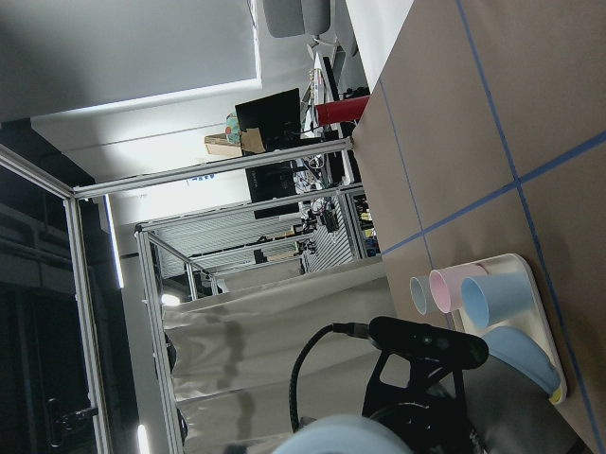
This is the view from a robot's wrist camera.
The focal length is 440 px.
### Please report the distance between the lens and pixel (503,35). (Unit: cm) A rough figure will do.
58 centimeters

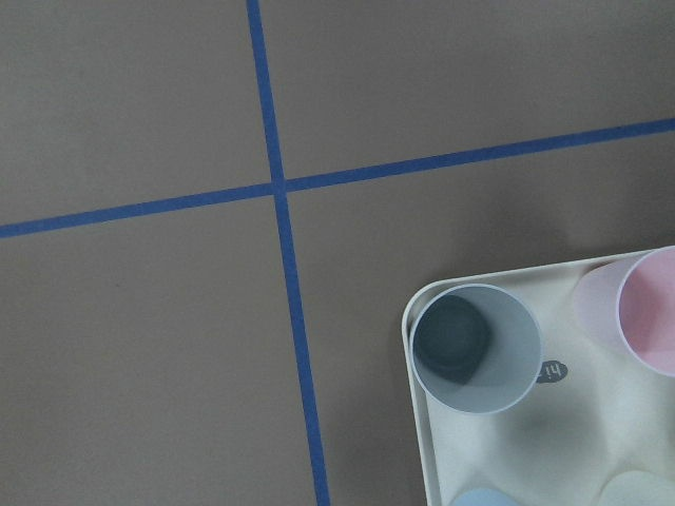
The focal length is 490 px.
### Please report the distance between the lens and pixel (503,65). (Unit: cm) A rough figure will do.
37 centimeters

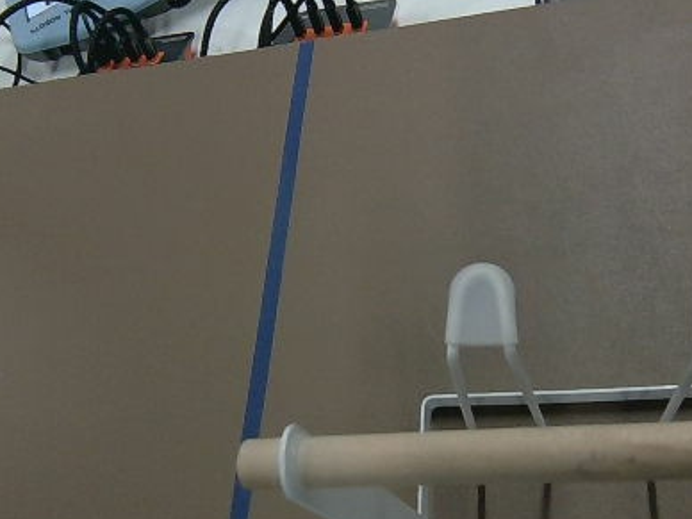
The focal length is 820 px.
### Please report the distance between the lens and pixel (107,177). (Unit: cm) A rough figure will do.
53 centimeters

